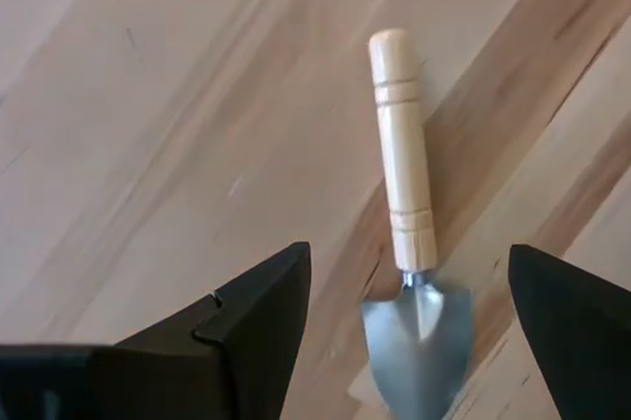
The approach-axis offset between the TCP and the trowel near (406, 217) is 5.4 cm.
